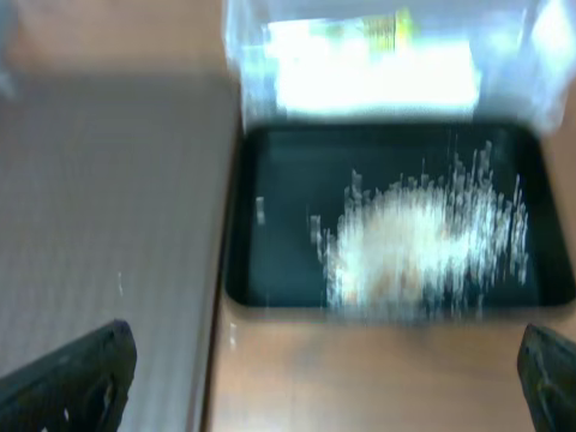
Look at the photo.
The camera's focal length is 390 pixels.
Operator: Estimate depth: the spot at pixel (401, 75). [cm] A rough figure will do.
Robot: 38 centimetres
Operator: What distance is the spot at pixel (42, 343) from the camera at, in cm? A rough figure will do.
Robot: 34 centimetres
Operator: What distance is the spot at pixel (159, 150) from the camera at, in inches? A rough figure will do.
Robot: 16 inches
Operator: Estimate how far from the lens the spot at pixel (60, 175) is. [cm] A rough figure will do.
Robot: 41 centimetres
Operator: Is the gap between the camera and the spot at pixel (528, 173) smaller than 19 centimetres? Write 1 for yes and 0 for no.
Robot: 0
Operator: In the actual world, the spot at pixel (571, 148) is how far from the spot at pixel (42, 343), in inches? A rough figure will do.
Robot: 20 inches
